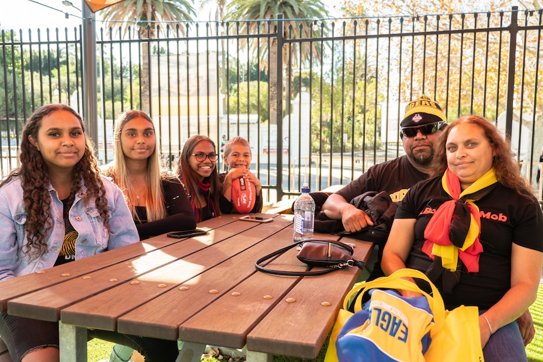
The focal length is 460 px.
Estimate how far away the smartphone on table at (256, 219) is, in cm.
375.2
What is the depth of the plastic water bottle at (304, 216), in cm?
288.5
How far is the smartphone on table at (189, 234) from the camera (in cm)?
298.8
